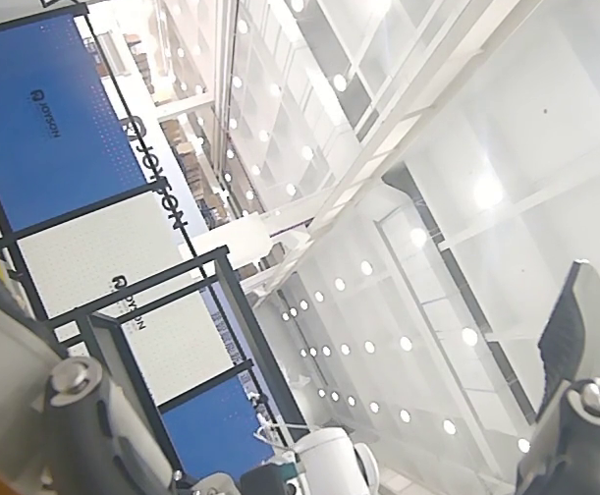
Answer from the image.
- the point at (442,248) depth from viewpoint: 234.6 inches
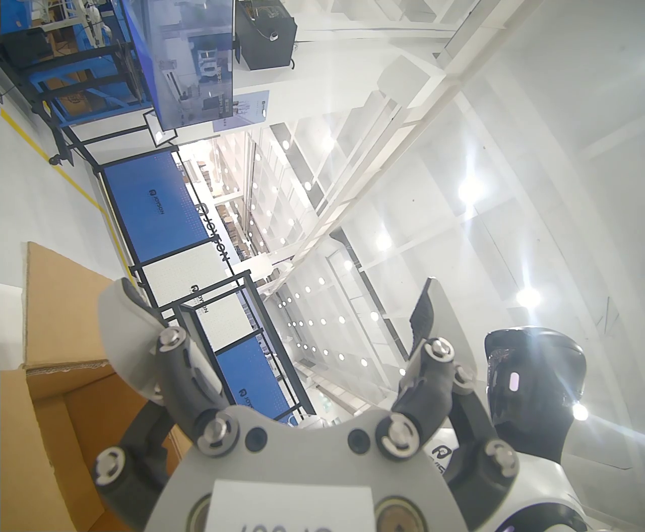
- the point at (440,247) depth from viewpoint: 190.4 inches
